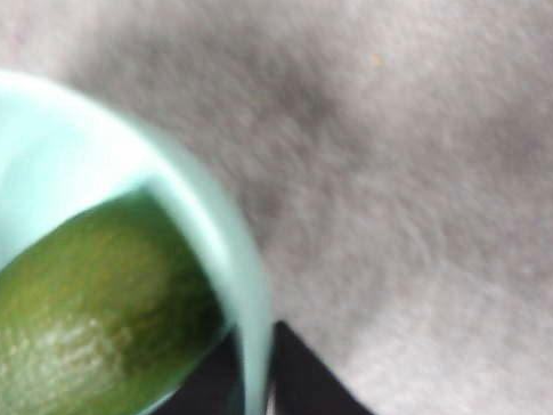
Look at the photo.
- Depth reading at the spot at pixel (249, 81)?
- 14.0 cm.
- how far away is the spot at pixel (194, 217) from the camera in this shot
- 12.1 cm.
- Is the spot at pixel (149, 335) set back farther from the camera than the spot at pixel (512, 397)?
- No.
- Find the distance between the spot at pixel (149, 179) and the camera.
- 13.3 cm.
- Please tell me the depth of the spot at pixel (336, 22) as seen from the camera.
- 13.2 cm.
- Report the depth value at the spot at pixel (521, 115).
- 12.5 cm.
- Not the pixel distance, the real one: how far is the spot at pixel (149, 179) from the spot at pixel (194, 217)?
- 2.0 cm.
